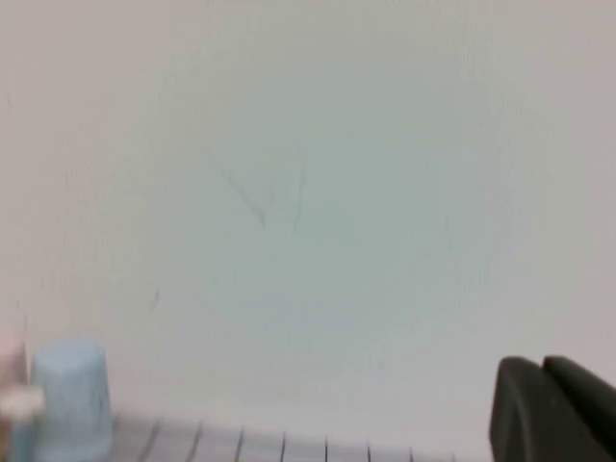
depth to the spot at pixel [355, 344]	649 mm
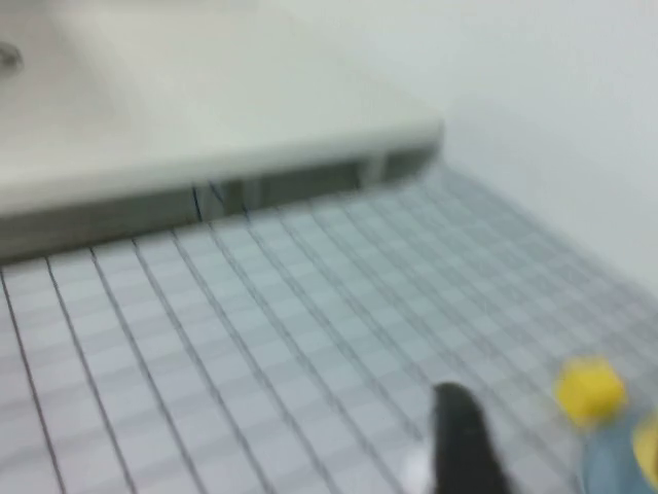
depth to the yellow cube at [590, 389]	481 mm
